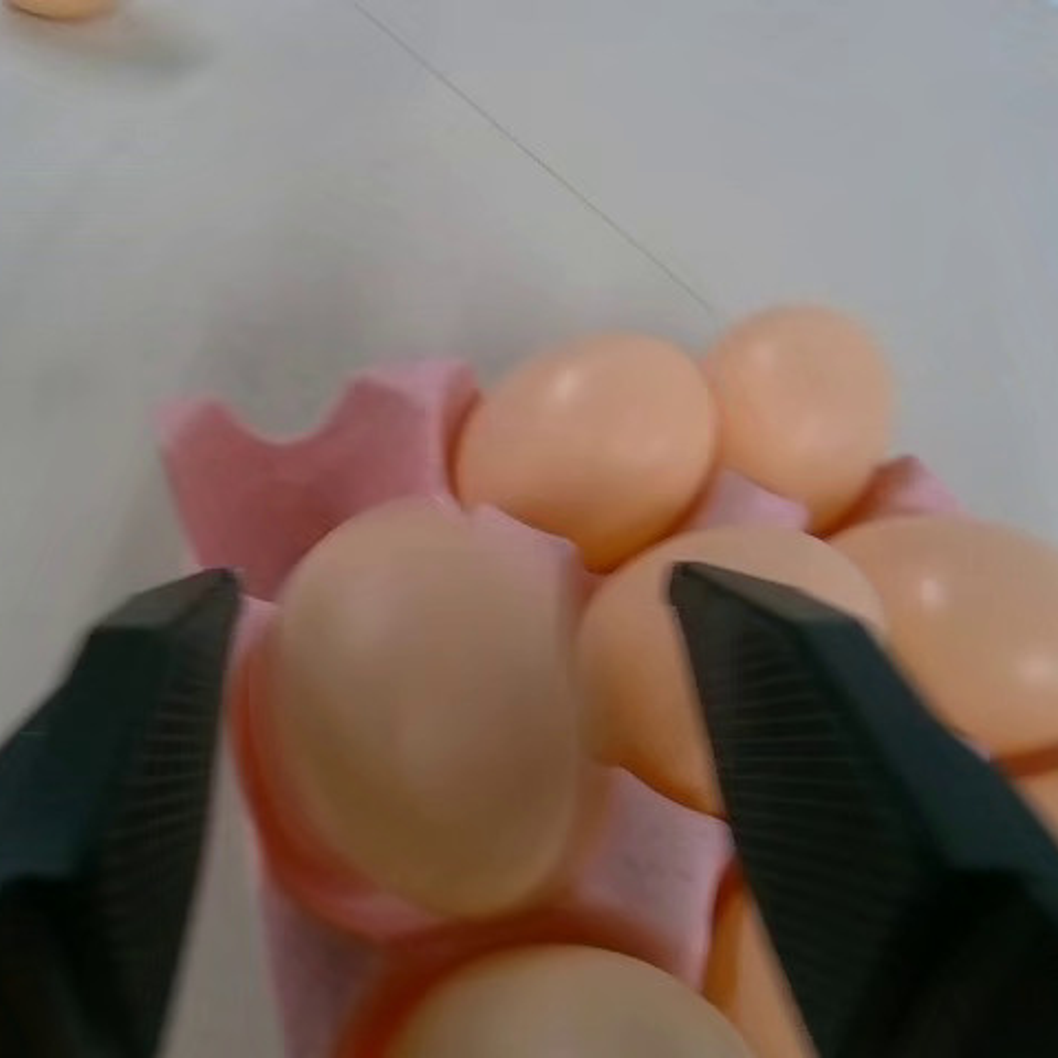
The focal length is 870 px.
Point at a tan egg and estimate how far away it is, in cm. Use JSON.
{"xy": [589, 446], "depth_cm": 14.6}
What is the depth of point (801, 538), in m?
0.126
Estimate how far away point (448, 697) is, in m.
0.103
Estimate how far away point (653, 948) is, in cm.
10.2
